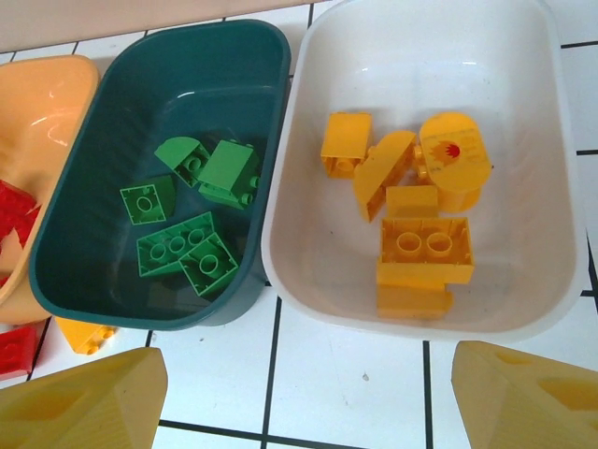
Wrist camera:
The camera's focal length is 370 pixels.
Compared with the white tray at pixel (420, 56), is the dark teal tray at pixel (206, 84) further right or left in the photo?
left
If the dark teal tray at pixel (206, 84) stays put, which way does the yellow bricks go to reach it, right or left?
left
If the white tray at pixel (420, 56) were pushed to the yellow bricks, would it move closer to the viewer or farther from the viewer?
closer
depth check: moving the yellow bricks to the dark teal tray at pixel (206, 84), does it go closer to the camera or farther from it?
farther
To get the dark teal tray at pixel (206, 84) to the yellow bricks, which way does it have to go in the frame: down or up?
down
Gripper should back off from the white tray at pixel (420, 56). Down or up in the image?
down
